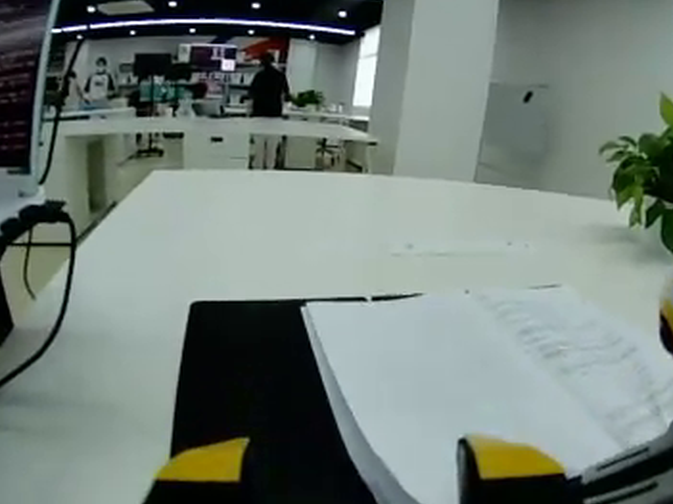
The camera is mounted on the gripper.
How far off is the point at x=610, y=286 from whoever took this picture? I need it in cm. Digits only.
Answer:
52
Say which is more distant from the camera: the point at x=560, y=150 or the point at x=420, y=244.
Answer:
point at x=560, y=150
Which is farther from the spot the photo was taken from, the point at x=332, y=64 or the point at x=420, y=146?
Answer:
point at x=332, y=64
I wonder if the point at x=566, y=148 is further away from the camera than the point at x=631, y=389. True or false?
Answer:
True.
Can you estimate how far the point at x=420, y=244 is from the point at x=631, y=389? I need it in cm. Digits only.
Answer:
39
